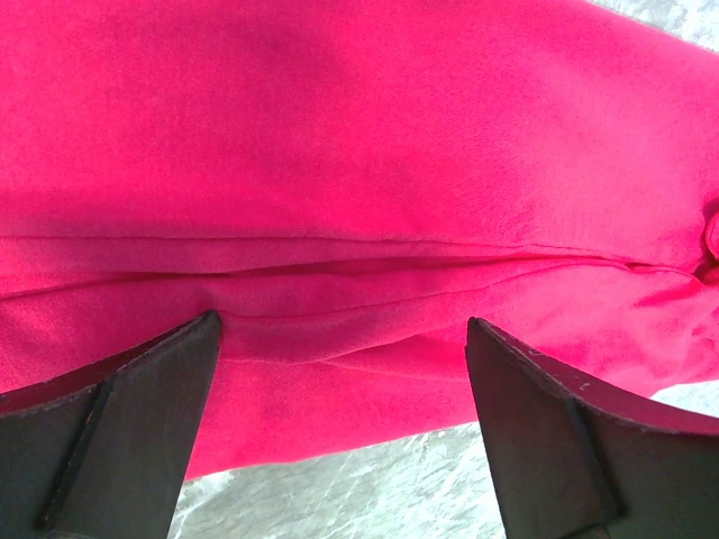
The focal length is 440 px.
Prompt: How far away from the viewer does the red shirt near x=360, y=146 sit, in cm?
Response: 14.7 cm

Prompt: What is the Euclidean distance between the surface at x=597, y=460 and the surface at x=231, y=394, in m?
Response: 0.132 m

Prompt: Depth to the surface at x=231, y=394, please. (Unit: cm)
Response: 16.7 cm

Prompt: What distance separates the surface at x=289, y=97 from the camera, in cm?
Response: 13.0 cm

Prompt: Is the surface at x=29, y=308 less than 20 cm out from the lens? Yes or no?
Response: Yes

